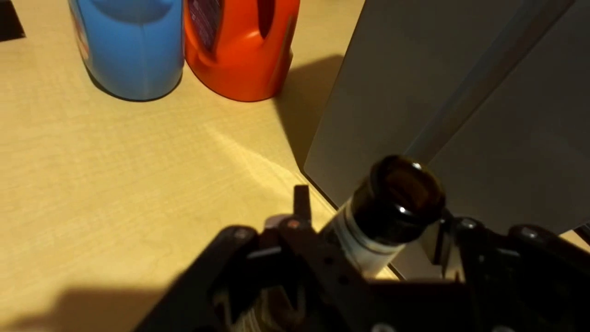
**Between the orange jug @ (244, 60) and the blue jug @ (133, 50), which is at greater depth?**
the orange jug

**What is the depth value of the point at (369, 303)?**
7.8 centimeters

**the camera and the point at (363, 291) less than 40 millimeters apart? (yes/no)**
no

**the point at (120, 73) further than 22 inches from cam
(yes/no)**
no

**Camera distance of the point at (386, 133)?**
28.1 centimeters

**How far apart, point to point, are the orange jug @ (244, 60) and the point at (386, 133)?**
20.8 centimeters

